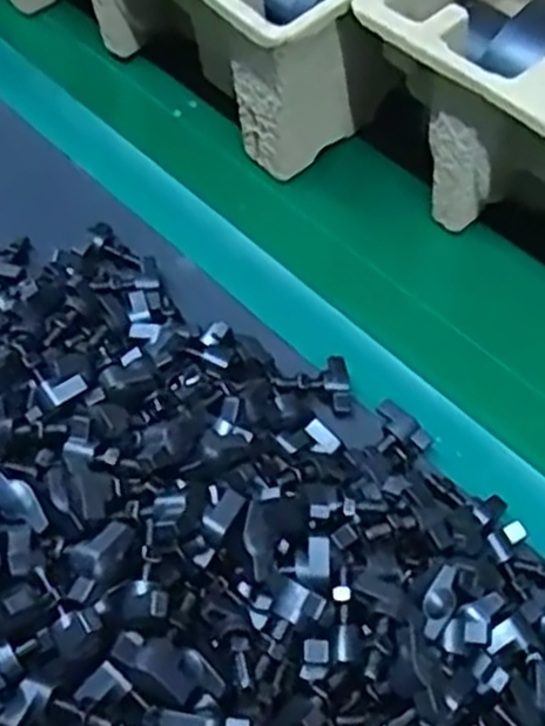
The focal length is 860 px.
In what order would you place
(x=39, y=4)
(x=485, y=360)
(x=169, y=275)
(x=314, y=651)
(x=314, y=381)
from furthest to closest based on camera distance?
(x=39, y=4)
(x=485, y=360)
(x=169, y=275)
(x=314, y=381)
(x=314, y=651)

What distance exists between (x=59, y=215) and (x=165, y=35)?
0.155 metres

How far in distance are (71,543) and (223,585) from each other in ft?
0.168

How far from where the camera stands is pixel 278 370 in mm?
373

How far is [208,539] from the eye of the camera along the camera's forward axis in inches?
10.87

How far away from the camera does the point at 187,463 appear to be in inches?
11.38

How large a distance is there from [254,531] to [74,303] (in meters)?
0.138

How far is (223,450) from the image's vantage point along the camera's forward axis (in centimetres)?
29.6

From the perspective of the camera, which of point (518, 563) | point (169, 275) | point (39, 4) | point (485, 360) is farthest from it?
point (39, 4)

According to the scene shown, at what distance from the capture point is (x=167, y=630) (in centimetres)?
26.5

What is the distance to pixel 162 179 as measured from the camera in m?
0.450

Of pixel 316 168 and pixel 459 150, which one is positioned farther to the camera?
pixel 316 168

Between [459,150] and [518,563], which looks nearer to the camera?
[518,563]

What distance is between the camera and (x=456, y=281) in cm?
44.9

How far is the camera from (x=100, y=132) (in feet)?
1.545

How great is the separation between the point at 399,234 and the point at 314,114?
0.077 meters

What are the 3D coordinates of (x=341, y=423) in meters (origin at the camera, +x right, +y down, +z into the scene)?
(0.030, 0.026, 0.370)

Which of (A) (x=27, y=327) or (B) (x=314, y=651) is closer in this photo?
(B) (x=314, y=651)

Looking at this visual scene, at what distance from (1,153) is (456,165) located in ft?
0.785

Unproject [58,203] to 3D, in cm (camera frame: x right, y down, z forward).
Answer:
(-10.8, -8.0, 43.2)

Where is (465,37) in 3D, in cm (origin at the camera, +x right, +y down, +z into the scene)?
(8.6, -14.5, 37.4)

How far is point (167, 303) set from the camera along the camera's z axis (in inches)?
15.74
